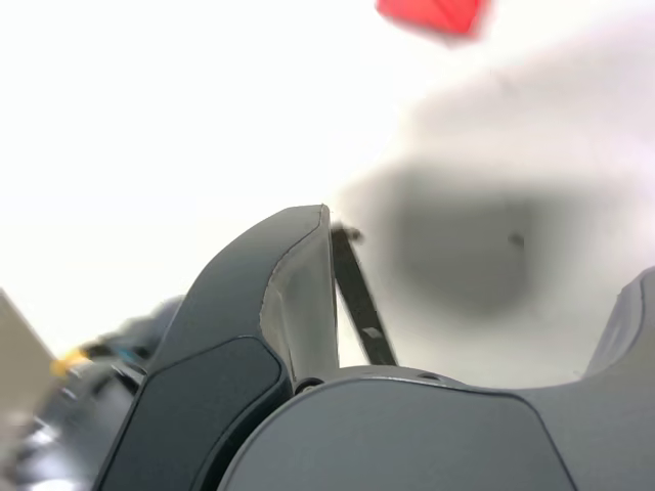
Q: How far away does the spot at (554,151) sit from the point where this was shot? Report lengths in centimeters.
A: 20
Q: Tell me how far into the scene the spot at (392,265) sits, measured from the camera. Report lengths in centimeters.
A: 25
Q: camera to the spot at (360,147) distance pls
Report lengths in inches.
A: 9
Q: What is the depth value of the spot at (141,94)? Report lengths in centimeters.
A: 23
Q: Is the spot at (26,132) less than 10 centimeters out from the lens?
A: No
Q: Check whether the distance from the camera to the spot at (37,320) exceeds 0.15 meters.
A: Yes
